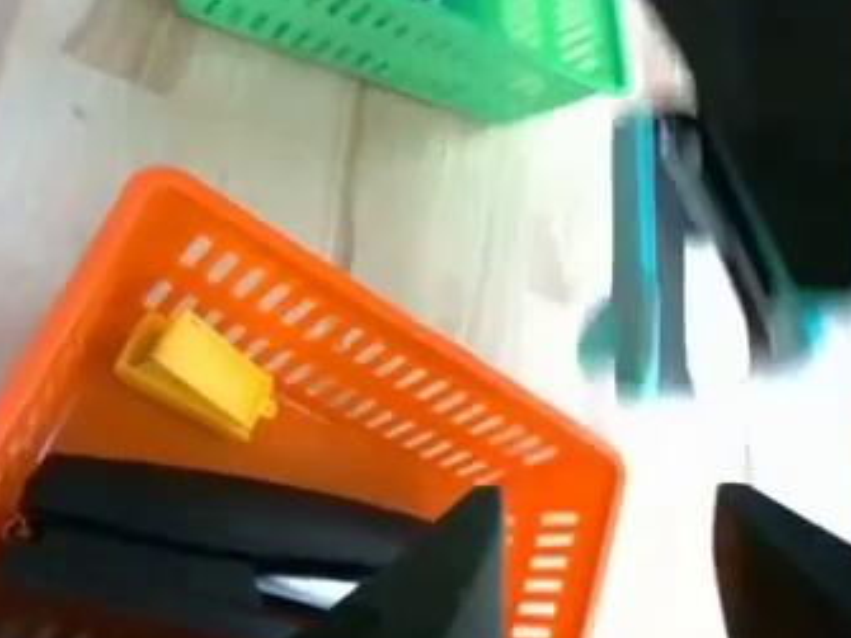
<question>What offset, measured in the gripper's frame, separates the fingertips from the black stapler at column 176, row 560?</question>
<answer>Left: 0.093 meters / down: 0.043 meters / forward: 0.061 meters.</answer>
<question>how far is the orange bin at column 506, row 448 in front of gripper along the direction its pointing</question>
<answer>Around 0.131 meters.</answer>
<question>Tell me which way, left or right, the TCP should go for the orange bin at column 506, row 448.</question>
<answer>Left.</answer>
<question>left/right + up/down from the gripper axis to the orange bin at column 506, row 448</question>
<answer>Left: 0.024 meters / down: 0.048 meters.</answer>
